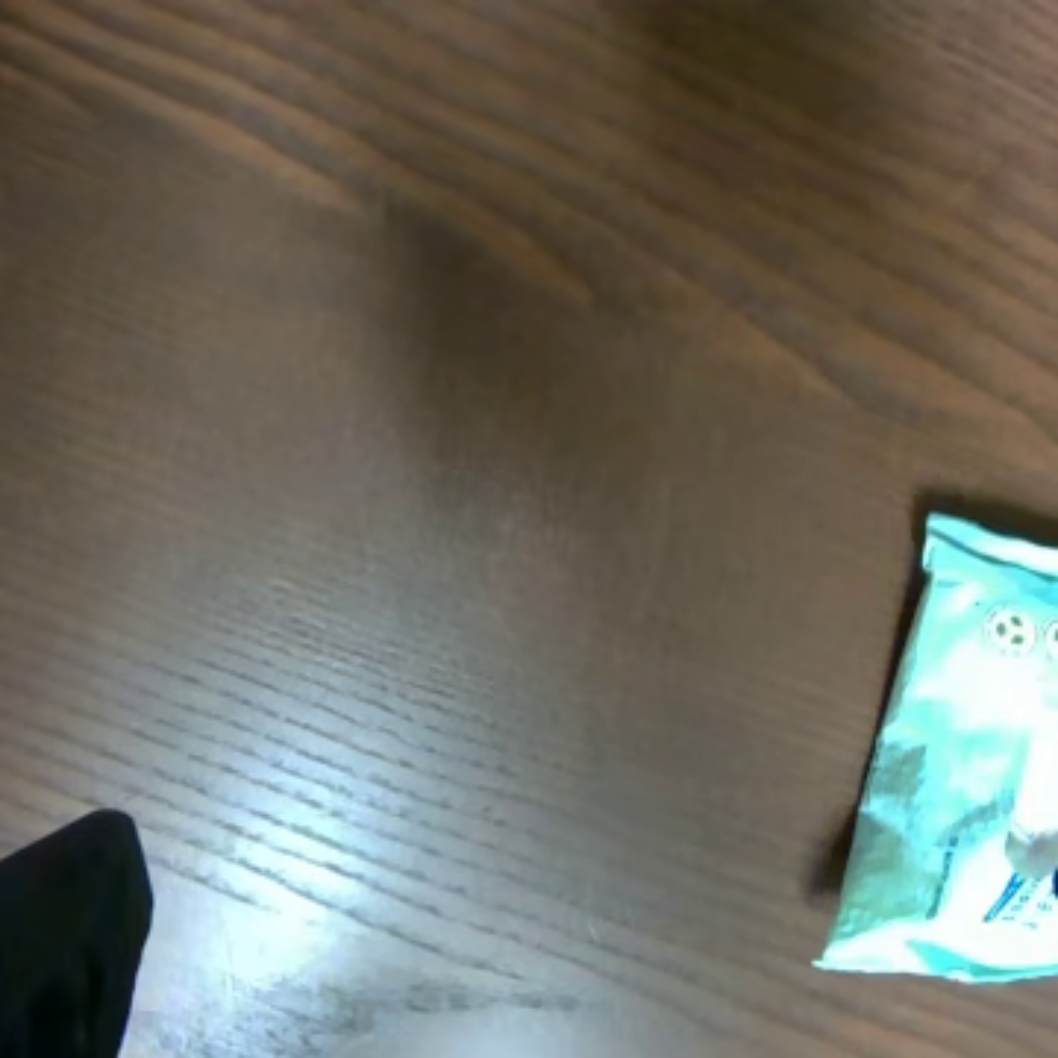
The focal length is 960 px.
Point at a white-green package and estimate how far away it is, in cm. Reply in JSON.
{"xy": [1030, 659], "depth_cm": 24.6}
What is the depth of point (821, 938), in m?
0.269
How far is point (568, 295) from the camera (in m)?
0.252
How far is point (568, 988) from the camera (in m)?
0.261
